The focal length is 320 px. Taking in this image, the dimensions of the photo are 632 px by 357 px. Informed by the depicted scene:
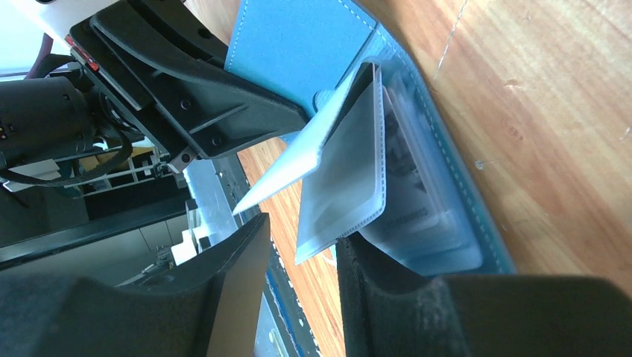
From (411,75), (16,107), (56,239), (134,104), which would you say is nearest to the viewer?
(411,75)

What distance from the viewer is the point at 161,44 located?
16.9 centimetres

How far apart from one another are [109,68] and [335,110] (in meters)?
0.13

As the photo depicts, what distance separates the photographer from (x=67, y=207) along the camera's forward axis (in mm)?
4282

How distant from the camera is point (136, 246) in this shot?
395.8 cm

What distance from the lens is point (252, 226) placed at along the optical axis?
12.1cm

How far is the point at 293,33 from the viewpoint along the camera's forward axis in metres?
0.14

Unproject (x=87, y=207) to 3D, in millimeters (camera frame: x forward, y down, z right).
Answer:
(4474, 439, -3174)

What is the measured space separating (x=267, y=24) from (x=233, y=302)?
117mm

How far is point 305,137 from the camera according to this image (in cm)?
13.5

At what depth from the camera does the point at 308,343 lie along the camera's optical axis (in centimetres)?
32.1

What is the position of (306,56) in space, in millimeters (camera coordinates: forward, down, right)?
(146, -55, -3)

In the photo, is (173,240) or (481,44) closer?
(481,44)

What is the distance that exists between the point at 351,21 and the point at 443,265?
0.325 feet

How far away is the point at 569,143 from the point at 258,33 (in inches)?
4.97

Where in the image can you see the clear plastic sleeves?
[350, 171]

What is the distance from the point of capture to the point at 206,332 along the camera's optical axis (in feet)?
0.21

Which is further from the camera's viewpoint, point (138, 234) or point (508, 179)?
point (138, 234)
